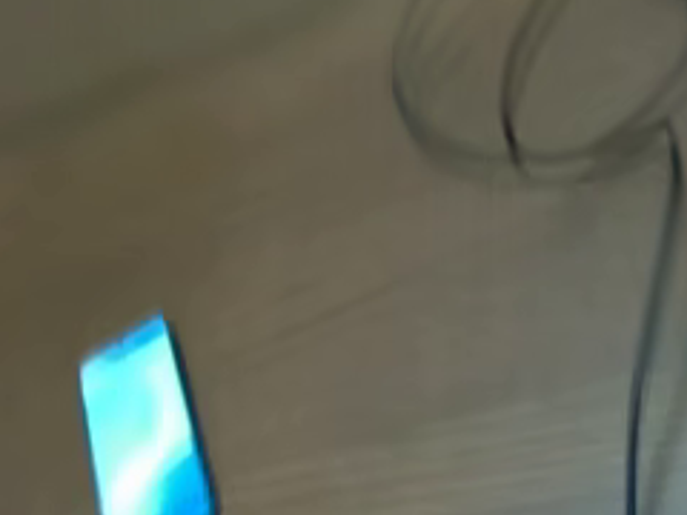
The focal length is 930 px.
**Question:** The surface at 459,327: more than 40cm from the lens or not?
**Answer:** yes

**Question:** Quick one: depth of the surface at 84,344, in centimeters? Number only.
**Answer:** 65.8

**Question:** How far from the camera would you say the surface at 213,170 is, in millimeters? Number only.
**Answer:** 695

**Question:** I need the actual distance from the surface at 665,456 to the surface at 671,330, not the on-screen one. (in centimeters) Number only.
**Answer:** 6.7

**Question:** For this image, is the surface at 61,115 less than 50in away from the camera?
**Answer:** yes

